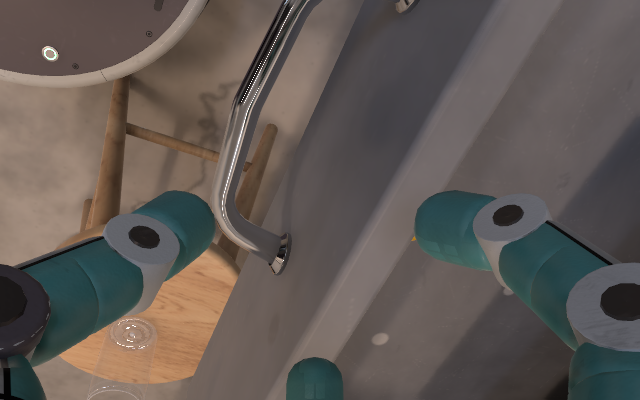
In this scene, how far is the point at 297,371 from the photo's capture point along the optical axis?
0.420 ft

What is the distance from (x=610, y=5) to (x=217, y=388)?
11.39 inches

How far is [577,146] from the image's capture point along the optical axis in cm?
28.2

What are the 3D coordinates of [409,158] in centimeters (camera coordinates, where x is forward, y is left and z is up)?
(14.3, -2.7, 1.2)

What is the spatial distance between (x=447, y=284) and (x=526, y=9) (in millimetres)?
232

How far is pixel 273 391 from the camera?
190 millimetres

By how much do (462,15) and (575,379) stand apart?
10.7cm

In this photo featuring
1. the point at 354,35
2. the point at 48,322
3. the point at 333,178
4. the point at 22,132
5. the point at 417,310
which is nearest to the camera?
the point at 48,322

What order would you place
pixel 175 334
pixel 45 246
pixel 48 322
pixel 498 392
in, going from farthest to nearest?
pixel 45 246, pixel 175 334, pixel 498 392, pixel 48 322

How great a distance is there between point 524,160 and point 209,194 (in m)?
0.890

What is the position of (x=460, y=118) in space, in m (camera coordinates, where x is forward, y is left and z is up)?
(0.137, -0.040, 0.023)

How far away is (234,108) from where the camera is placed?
18.5cm

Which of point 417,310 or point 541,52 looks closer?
point 541,52

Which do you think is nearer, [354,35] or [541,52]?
[354,35]

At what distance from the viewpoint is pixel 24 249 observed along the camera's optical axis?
1.099 metres

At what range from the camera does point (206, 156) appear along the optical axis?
86.3 centimetres

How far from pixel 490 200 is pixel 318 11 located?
897 mm

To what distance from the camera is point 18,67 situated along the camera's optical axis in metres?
0.670

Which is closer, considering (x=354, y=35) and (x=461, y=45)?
(x=461, y=45)

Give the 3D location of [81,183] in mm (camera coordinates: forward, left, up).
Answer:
(1034, 514, 36)

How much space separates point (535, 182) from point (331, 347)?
0.181 metres

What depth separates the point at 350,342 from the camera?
1.127 ft

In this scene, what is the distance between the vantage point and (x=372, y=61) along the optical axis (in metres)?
0.193
